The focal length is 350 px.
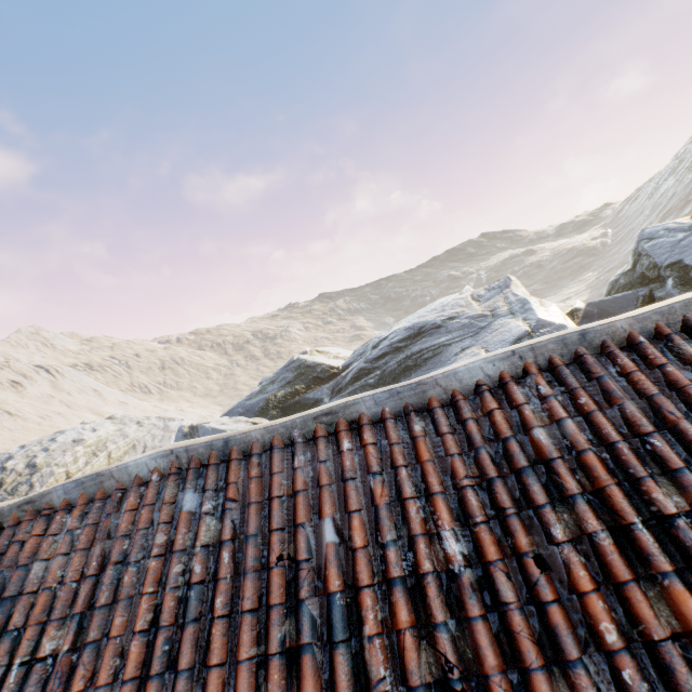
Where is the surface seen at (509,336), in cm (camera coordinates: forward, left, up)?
(1459, -691, 39)

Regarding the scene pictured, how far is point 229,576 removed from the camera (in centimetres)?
227

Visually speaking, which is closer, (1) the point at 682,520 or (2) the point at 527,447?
(1) the point at 682,520

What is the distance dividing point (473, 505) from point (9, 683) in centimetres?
319

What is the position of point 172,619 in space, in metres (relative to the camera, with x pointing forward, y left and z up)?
(2.20, 1.10, -1.74)

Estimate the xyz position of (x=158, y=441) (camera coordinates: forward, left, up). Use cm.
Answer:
(2684, 1455, -742)

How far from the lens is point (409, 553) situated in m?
2.08

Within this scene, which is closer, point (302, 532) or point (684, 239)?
point (302, 532)

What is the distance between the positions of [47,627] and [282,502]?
1.87 meters

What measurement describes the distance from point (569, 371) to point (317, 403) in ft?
64.9

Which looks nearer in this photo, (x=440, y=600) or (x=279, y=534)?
(x=440, y=600)

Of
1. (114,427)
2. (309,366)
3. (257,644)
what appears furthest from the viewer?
(114,427)

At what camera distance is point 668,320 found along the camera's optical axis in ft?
8.12

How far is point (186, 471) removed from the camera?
9.61 feet

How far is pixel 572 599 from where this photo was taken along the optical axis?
1741 mm

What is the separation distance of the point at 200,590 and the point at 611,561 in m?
2.40

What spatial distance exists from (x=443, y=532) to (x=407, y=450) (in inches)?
23.2

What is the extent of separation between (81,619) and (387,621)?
2134mm

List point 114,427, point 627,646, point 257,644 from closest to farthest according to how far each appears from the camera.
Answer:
point 627,646 → point 257,644 → point 114,427

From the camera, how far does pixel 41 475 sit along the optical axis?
2178 cm

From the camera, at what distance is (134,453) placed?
2550 centimetres

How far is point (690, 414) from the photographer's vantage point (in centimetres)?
210

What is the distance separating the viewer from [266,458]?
9.20ft
